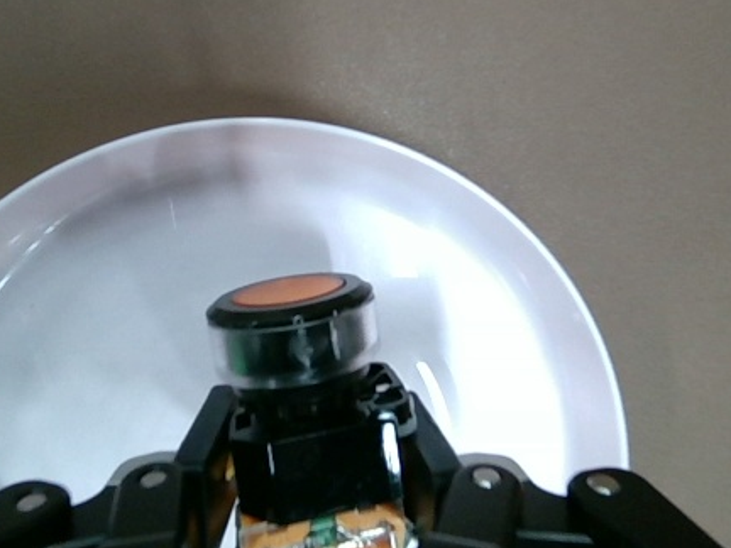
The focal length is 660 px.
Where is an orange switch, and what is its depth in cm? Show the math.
Position in the image: (291, 330)
Edges: (217, 346), (375, 315)
Apparent size = sqrt((375 - 217)^2 + (346 - 315)^2) = 161 px
Physical size: about 3.3 cm
Distance = focal length * physical size / apparent size = 660 * 3.3 / 161 = 13.5 cm
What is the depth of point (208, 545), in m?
0.125
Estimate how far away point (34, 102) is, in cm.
15.8
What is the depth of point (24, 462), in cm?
15.9
